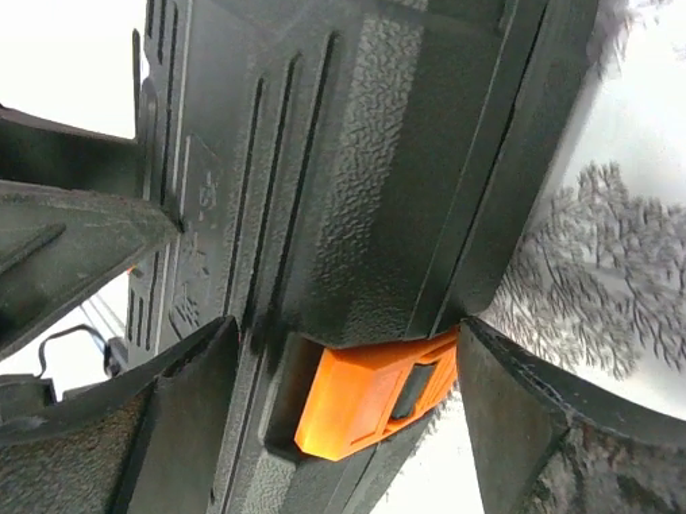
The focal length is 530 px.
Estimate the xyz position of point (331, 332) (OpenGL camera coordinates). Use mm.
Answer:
(-3, -17, -121)

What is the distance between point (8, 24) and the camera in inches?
23.86

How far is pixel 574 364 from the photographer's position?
5.55 inches

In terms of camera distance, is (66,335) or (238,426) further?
(66,335)

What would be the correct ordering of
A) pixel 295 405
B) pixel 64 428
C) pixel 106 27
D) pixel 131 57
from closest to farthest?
pixel 64 428 < pixel 295 405 < pixel 131 57 < pixel 106 27

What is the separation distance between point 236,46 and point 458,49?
6.0cm

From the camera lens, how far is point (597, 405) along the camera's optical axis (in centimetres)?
8.2

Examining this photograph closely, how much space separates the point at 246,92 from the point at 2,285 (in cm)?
10.8

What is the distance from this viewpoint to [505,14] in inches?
3.93

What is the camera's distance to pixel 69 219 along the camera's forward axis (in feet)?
0.545

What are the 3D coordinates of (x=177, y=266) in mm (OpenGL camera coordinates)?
(-58, -3, -187)

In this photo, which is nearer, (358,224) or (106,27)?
(358,224)

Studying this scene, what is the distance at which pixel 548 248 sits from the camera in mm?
144

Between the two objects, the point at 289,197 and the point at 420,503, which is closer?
the point at 289,197

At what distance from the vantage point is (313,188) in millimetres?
112

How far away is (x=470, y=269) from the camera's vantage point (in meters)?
0.131

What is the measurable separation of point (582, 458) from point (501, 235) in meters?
0.072

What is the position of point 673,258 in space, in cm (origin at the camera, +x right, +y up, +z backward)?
(7.5, 0.0, -11.8)

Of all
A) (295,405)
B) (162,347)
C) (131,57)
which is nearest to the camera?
(295,405)

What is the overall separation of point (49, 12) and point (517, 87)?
0.689 meters

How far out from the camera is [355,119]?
101 mm

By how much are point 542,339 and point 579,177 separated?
0.151 ft
